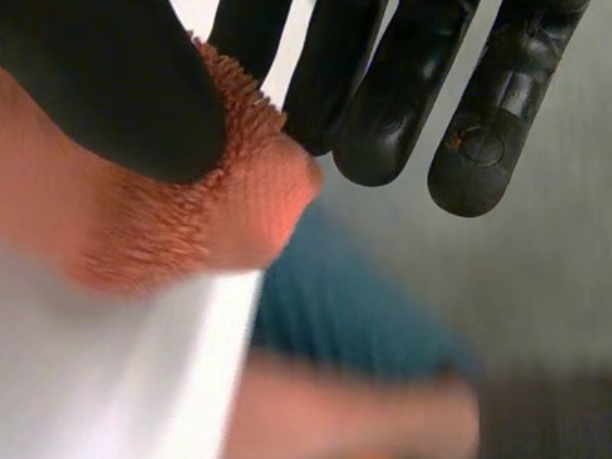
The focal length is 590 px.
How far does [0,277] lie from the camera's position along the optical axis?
18.4 centimetres

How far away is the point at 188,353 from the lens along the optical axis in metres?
0.248

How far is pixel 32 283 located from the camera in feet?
0.633

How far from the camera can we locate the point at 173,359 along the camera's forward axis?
0.784 ft

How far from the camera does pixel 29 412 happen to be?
0.582 ft

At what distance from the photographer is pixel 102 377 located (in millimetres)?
206

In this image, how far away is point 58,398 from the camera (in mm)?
188

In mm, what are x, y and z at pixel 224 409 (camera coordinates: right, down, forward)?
(-36, 77, 257)

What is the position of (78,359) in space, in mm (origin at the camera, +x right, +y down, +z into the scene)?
(-78, 44, 199)

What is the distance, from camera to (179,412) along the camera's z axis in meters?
0.232

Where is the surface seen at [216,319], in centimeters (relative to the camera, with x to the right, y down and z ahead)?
(-4.1, 4.1, 27.1)

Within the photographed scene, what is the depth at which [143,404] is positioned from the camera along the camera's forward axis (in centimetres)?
21.8
